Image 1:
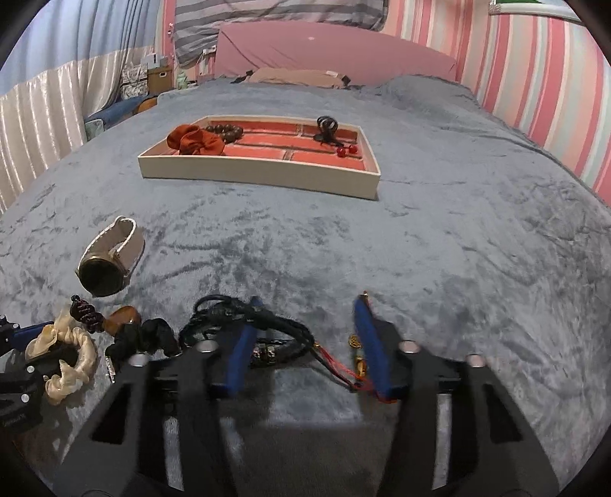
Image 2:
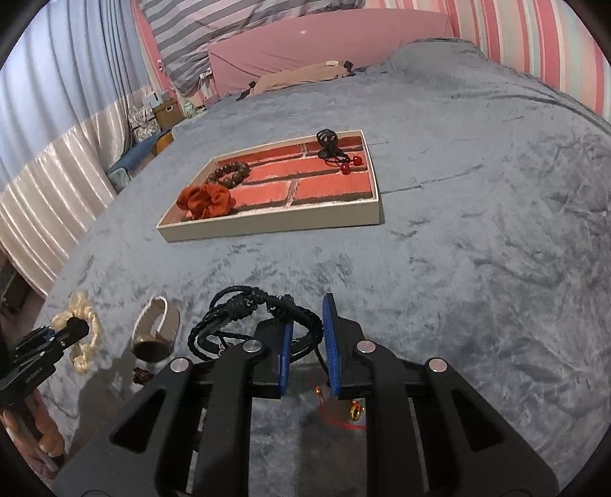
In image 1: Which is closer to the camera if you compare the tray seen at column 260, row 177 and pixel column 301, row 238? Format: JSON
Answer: {"result": "pixel column 301, row 238"}
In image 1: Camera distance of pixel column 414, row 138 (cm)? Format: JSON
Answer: {"result_cm": 54.3}
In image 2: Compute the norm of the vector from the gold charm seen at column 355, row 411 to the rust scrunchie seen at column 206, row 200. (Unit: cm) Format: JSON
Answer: {"result_cm": 33.0}
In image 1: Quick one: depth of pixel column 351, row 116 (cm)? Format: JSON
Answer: {"result_cm": 63.8}
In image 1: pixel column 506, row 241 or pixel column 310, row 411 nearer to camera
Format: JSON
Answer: {"result": "pixel column 310, row 411"}
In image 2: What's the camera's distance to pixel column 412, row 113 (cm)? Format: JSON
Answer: {"result_cm": 52.4}
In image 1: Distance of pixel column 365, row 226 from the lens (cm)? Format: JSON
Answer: {"result_cm": 23.2}
